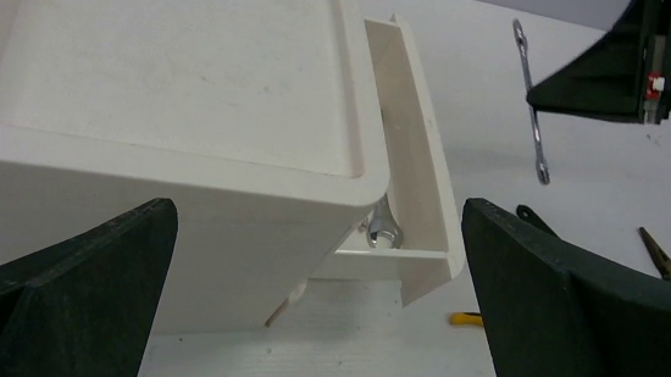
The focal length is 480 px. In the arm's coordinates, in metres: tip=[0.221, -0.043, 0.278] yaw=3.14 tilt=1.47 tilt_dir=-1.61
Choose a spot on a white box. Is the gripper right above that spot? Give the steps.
White box: pixel (155, 33)
Going straight down, the gripper lands at: (213, 366)
Gap right in the image: about -0.070 m
Gap up in the image: about 0.116 m
Image right, in the arm's axes = (cos(yaw), sin(yaw)) = (cos(3.14), sin(3.14)) = (-1.000, 0.002)
Image up, in the arm's axes = (-sin(yaw), cos(yaw)) = (-0.002, -1.000)
Move = gap right * image right + gap up * image up = -0.070 * (-1.000, 0.002) + 0.116 * (-0.002, -1.000) = (0.070, -0.116) m
New position = tip + move = (0.221, -0.043) + (0.070, -0.116) = (0.291, -0.159) m
Distance to move = sqrt(0.070^2 + (-0.116)^2) = 0.135 m
Lined up (within 0.02 m)? 0.135 >= 0.02, so no
